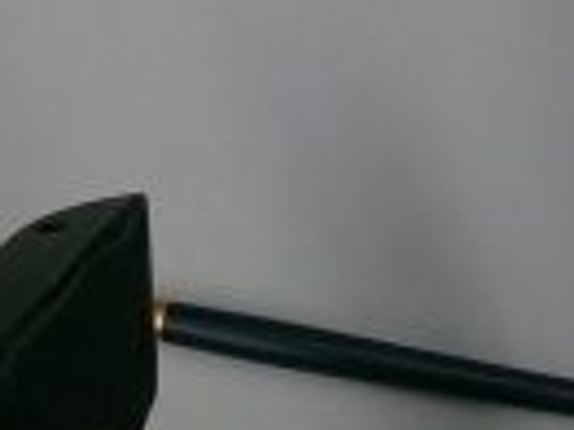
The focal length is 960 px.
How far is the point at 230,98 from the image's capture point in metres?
0.182

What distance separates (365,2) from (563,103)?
4.3cm

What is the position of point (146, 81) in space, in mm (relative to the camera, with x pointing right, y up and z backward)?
(-26, 25, -184)

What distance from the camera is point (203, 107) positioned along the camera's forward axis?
18.2cm

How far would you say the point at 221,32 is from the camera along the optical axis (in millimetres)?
185

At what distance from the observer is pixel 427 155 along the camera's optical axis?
0.178 metres

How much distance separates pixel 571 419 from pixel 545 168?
0.046m

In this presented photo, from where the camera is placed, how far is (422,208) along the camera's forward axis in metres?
0.176

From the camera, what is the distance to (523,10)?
7.17 inches

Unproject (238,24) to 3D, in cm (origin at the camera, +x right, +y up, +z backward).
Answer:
(-0.9, 3.7, -18.5)

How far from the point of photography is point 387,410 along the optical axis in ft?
0.554

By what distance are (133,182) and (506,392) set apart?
3.04 inches

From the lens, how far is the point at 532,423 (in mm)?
167

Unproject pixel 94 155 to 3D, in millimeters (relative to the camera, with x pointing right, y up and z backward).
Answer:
(-34, 11, -182)

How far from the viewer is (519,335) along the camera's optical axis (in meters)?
0.170
